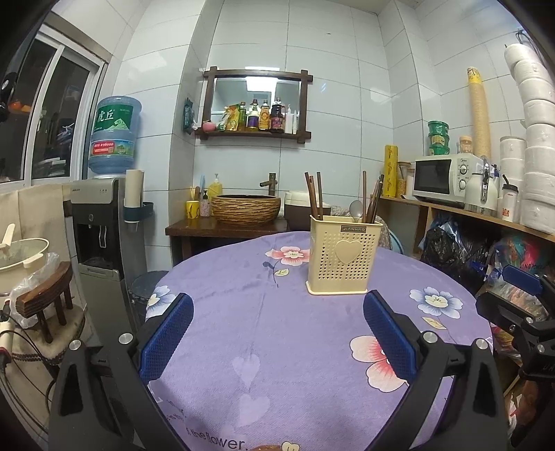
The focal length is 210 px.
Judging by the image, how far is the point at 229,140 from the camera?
1315mm

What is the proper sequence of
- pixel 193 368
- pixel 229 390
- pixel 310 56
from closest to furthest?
pixel 229 390 → pixel 193 368 → pixel 310 56

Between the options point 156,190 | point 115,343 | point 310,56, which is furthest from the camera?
point 310,56

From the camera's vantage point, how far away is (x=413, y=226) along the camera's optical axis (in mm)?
1204

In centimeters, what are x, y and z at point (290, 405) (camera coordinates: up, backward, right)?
(-18.2, -17.1, 1.3)

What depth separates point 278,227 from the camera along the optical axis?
1.059m

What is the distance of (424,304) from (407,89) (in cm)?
155.3

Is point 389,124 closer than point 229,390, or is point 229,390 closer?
point 229,390

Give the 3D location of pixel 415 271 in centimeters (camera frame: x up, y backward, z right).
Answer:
(-11.3, -52.7, 40.2)

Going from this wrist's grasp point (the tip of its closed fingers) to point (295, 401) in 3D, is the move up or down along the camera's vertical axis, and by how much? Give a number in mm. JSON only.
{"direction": "down", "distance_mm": 147}

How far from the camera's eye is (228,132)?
1218mm

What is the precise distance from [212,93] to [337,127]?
3.014ft

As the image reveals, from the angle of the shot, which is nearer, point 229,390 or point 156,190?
point 229,390

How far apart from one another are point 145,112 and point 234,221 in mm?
797

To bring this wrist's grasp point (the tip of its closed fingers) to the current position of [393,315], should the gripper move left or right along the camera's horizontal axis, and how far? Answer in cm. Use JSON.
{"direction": "right", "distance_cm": 5.2}

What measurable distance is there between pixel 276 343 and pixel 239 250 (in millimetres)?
417

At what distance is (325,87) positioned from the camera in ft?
4.185

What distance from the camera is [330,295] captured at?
41.6 cm

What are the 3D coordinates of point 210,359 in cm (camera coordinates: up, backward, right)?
(-16.3, -22.9, -8.8)

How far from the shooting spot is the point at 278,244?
0.735 meters

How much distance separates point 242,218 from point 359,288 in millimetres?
715

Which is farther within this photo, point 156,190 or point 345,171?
point 345,171

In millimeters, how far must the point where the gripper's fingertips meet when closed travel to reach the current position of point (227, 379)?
164

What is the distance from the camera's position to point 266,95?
1270mm

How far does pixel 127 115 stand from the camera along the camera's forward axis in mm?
693

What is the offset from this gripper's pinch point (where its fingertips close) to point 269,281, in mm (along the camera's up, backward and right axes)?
(-74, -335, -20)

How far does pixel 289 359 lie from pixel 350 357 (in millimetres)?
84
